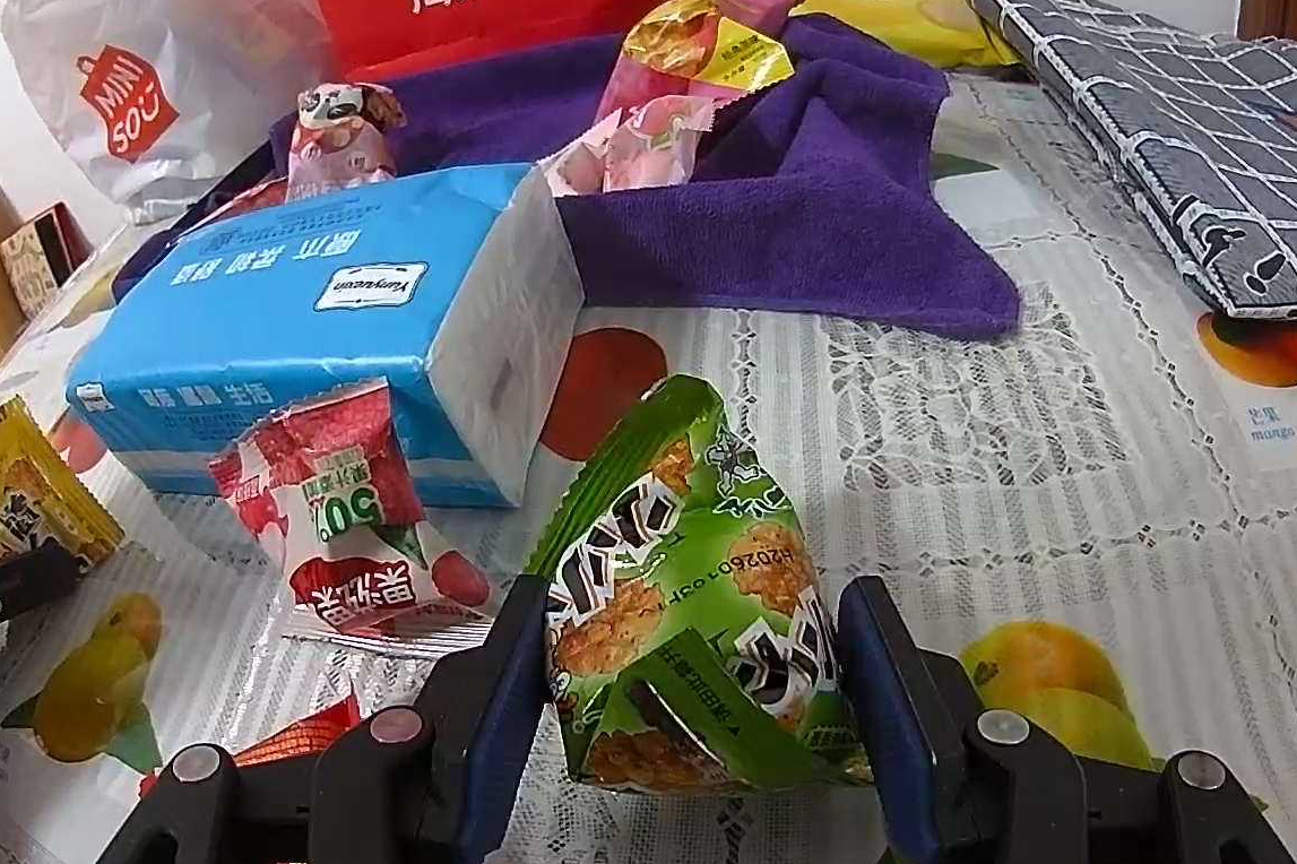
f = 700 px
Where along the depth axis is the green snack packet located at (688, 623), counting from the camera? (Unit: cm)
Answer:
~9.2 cm
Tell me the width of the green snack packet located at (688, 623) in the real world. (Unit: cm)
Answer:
~4.3 cm
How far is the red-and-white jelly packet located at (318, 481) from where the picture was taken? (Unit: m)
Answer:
~0.123 m
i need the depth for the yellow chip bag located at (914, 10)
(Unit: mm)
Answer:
~338 mm
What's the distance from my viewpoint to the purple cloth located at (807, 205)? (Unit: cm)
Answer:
~19.2 cm
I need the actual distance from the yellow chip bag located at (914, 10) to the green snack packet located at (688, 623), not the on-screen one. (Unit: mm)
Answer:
~380 mm
